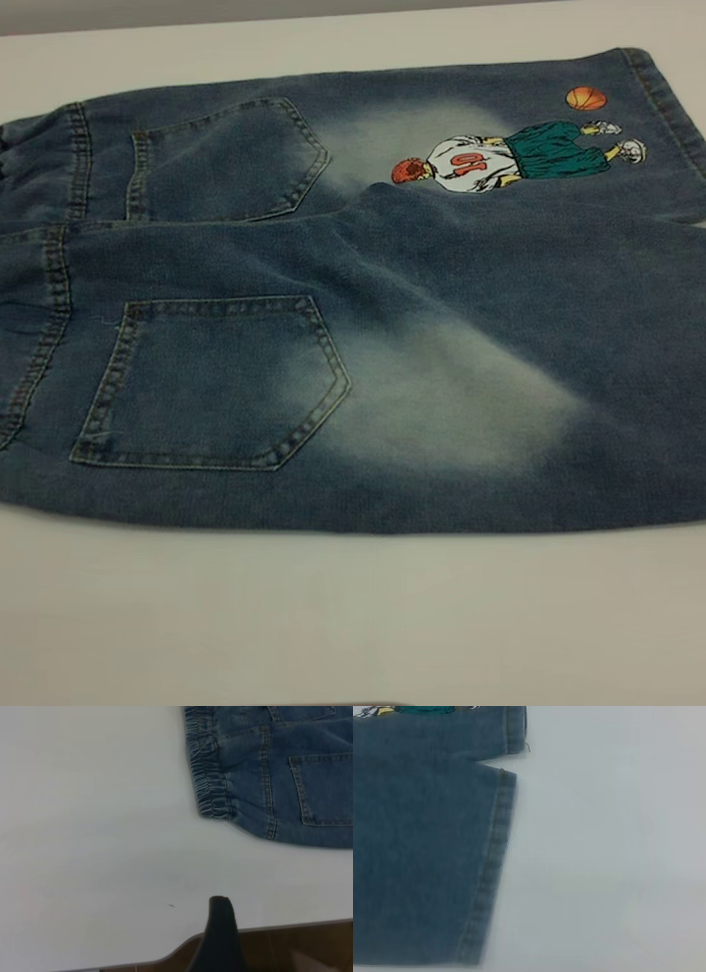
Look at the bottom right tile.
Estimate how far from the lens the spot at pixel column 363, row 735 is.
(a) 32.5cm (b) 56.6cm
b
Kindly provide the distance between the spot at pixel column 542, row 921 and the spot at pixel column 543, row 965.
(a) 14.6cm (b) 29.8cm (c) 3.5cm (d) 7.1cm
c
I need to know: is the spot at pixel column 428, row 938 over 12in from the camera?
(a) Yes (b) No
a
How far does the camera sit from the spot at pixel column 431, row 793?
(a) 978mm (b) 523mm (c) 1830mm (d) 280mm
b
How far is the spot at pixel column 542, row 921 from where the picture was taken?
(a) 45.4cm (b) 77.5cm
a
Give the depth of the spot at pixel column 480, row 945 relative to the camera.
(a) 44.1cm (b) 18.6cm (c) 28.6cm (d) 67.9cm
a
